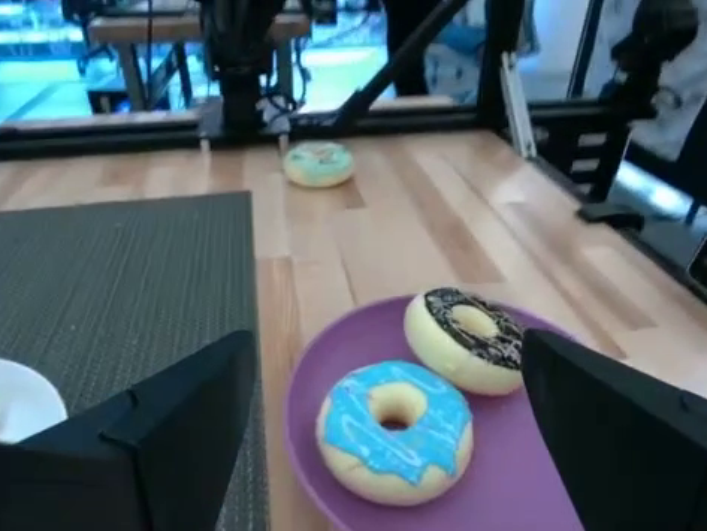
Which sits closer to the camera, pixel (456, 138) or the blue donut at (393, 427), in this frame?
The blue donut at (393, 427).
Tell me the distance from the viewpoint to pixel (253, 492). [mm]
250 millimeters.
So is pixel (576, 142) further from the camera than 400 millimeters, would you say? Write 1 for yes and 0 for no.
1
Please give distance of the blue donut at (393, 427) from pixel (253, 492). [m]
0.082 meters.
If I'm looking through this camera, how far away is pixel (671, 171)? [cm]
260.2 centimeters.
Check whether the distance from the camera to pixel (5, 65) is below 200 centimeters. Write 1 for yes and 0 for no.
0
